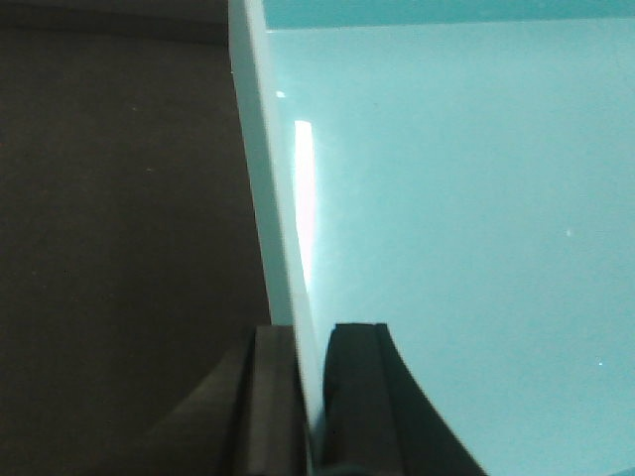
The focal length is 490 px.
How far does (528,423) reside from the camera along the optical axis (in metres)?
0.211

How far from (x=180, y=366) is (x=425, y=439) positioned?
45.1 cm

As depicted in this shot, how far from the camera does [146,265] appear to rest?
543mm

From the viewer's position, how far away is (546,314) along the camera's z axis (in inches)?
8.89

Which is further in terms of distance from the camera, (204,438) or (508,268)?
(508,268)

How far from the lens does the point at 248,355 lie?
101mm

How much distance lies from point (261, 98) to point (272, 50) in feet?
0.308

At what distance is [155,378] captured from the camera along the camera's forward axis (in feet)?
1.553

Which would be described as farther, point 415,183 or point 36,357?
point 36,357

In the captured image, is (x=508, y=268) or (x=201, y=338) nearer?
(x=508, y=268)

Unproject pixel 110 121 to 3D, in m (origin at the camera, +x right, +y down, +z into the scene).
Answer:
(-0.264, -0.128, 0.665)

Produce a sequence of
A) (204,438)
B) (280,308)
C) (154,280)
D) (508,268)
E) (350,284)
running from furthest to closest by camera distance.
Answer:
(154,280)
(508,268)
(350,284)
(280,308)
(204,438)

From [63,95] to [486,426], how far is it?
0.670 meters

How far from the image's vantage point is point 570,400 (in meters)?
0.217

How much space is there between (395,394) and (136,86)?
0.712 m

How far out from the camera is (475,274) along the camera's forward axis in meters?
0.217

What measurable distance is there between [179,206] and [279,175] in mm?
495

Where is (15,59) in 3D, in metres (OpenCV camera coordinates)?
(-0.411, -0.221, 0.698)

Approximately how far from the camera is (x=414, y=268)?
20.6cm

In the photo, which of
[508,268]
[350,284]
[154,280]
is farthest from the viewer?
[154,280]

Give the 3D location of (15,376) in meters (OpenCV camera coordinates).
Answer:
(-0.260, 0.144, 0.442)

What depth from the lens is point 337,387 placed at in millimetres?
88

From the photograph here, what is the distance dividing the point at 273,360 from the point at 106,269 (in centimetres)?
47.6
